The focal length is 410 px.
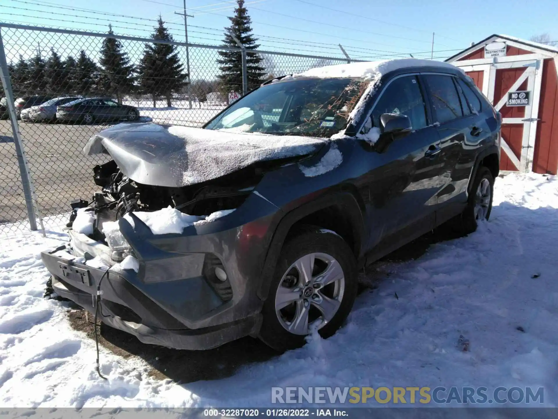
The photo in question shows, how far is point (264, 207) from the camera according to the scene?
233 centimetres

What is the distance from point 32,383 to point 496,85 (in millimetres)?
9347

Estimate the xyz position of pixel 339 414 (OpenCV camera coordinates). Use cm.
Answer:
(34, 115, 230)

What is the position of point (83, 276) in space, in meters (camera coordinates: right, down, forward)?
(-1.20, 0.41, 2.51)

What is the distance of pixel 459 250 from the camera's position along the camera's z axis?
4.50m

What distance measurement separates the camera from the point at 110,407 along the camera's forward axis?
235 cm

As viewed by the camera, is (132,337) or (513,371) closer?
(513,371)

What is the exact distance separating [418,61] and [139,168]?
294 cm

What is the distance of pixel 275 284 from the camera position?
8.17 ft

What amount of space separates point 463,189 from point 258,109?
2.41m

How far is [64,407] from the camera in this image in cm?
236

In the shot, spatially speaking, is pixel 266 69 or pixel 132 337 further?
pixel 266 69

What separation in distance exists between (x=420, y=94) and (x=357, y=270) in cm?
186

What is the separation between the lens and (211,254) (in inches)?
87.6

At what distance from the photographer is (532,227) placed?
206 inches

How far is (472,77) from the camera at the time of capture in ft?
29.6

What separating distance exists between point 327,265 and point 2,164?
10.7 metres

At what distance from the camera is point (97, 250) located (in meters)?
2.63

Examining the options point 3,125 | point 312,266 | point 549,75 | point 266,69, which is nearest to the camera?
point 312,266

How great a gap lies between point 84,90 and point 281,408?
21.9ft

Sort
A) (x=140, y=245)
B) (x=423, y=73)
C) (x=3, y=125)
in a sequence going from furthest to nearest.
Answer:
(x=3, y=125) → (x=423, y=73) → (x=140, y=245)

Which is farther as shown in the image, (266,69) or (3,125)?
(266,69)

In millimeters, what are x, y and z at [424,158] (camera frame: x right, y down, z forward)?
(1263, -441, 3559)
